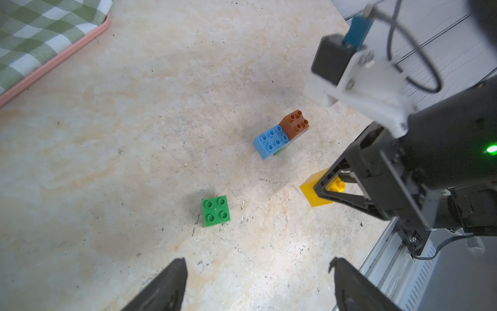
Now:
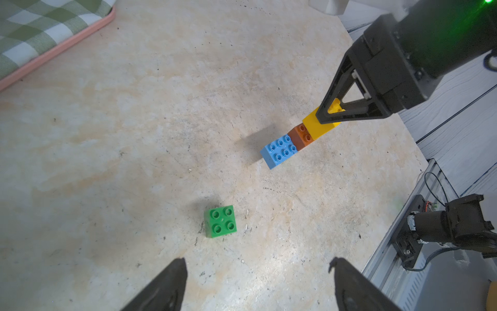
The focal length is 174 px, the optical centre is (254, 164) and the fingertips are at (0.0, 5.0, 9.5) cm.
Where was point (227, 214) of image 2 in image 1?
[220, 204]
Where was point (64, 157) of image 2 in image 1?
[68, 157]
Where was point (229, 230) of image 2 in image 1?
[222, 219]
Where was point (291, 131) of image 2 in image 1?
[282, 120]
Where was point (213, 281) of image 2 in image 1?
[211, 269]
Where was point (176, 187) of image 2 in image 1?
[172, 181]
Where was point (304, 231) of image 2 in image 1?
[301, 220]
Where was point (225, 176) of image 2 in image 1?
[220, 169]
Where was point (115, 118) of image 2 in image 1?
[113, 118]
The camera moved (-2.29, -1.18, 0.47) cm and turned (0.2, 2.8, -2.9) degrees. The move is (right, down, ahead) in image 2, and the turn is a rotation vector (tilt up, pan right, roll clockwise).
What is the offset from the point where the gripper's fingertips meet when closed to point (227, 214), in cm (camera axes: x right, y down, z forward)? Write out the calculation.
In image 1: (220, 204)
Lens distortion: small
Corrected for the turn = (220, 204) rotated by (-0.2, -2.8, 2.9) degrees = (209, 203)
Disparity in x = 209 - 227 = -18 px
Pixels from centre = 209 - 254 = -45 px
Depth = (focal length * move right - pixels from centre * move ahead) / disparity = (174 * (-2.29) - (-45) * 0.47) / (-18) = (-398.46 - (-21.15)) / (-18) = -377.31 / (-18) = 21.0 cm
Right of the camera ≈ -3.3 cm
Down from the camera ≈ 5.6 cm
From the fingertips = (right, down, depth) - fingertips = (-3.3, 5.6, 21.0) - (0.0, 5.0, 9.5) = (-3.3, 0.6, 11.5) cm
Is that point where the fingertips would close? no
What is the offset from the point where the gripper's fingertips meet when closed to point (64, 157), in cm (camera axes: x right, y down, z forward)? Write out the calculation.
In image 1: (68, 157)
Lens distortion: small
Corrected for the turn = (68, 157) rotated by (-0.2, -2.8, 2.9) degrees = (49, 147)
Disparity in x = 49 - 64 = -15 px
Pixels from centre = 49 - 254 = -205 px
Depth = (focal length * move right - pixels from centre * move ahead) / disparity = (174 * (-2.29) - (-205) * 0.47) / (-15) = (-398.46 - (-96.35)) / (-15) = -302.11 / (-15) = 20.1 cm
Right of the camera ≈ -22.1 cm
Down from the camera ≈ -0.8 cm
From the fingertips = (right, down, depth) - fingertips = (-22.1, -0.8, 20.1) - (0.0, 5.0, 9.5) = (-22.1, -5.8, 10.6) cm
Is that point where the fingertips would close? no
